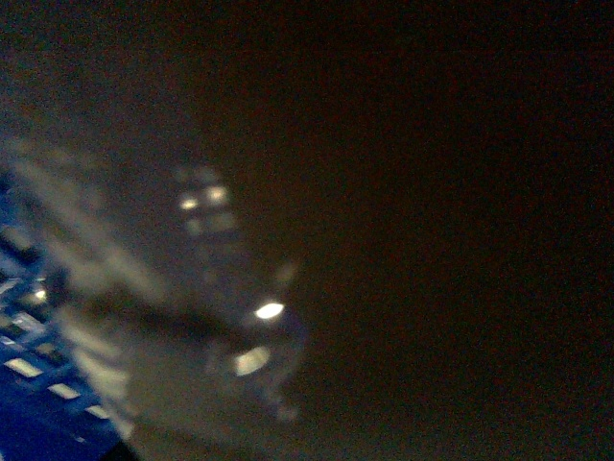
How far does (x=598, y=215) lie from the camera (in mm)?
120
